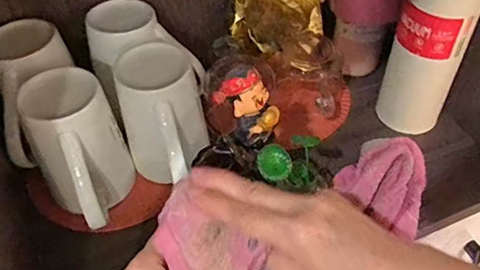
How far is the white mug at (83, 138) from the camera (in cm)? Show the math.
Opposite edges: (44, 71), (109, 222)
Actual span ≈ 13.7 cm
Span in pixels = √((109 − 44)² + (222 − 71)²) = 164 px
Focal length ≈ 480 px
Depth = focal length × actual span / span in pixels = 480 × 13.7 / 164 = 40.1 cm
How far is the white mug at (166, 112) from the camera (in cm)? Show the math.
Opposite edges: (147, 42), (175, 183)
Actual span ≈ 12.7 cm
Span in pixels = √((175 − 147)² + (183 − 42)²) = 144 px
Depth = focal length × actual span / span in pixels = 480 × 12.7 / 144 = 42.3 cm
